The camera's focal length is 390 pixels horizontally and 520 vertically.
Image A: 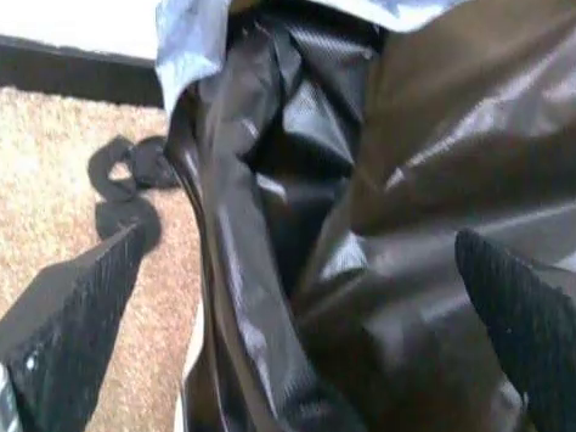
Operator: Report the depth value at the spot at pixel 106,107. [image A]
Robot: about 45.3 centimetres
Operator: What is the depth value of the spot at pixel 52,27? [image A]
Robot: about 38.9 centimetres
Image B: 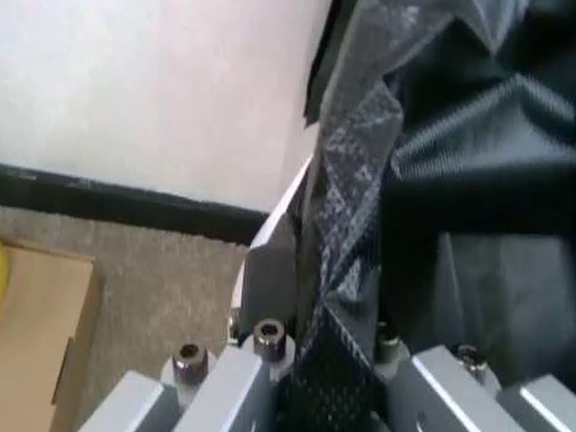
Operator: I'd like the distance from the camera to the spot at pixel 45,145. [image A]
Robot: about 40.2 centimetres
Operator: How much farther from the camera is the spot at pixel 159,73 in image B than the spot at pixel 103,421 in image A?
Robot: 5.9 centimetres
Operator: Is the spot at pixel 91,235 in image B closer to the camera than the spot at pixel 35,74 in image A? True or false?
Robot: false
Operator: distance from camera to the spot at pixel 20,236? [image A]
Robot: about 35.2 centimetres
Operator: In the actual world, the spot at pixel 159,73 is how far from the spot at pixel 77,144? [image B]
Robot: about 12.7 centimetres
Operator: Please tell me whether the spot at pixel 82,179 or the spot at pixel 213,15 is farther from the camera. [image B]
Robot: the spot at pixel 82,179
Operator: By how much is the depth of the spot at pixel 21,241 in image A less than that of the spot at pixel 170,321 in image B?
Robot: 10.9 centimetres
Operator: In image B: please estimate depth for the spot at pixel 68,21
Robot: about 33.6 centimetres
